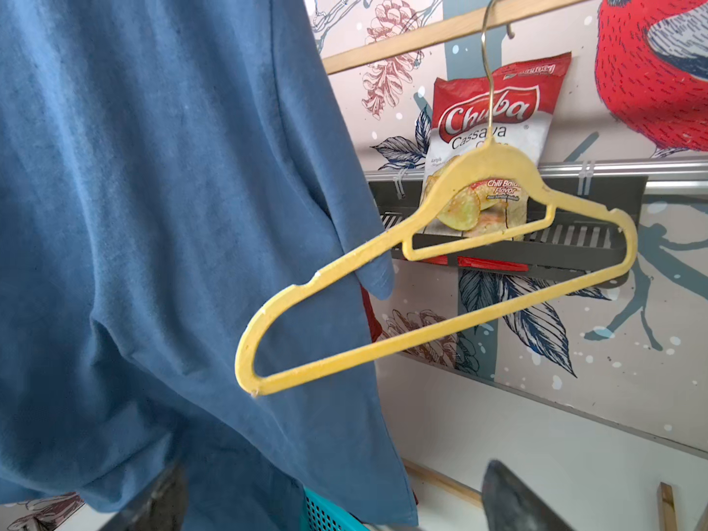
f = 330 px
Approach-axis distance from fingertips to the blue t-shirt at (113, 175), please. Tell me briefly. About 10.6 cm.
Determine the left-right offset of the blue t-shirt from the fingertips. Tell me briefly. Roughly 11.0 cm left for the blue t-shirt.
